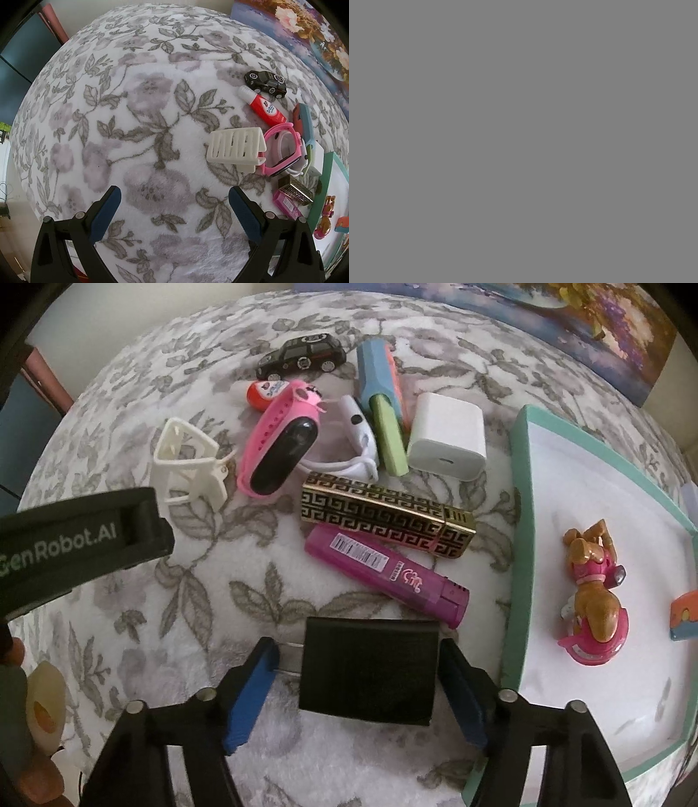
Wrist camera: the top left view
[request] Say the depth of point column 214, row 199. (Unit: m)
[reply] 0.131 m
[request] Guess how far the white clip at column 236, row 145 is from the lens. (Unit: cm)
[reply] 10.2 cm
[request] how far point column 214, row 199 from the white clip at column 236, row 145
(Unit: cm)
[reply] 6.5 cm
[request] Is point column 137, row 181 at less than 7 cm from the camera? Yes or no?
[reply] No
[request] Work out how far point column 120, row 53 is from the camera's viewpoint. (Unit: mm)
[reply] 184 mm
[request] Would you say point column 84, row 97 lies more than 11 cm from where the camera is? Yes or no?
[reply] Yes
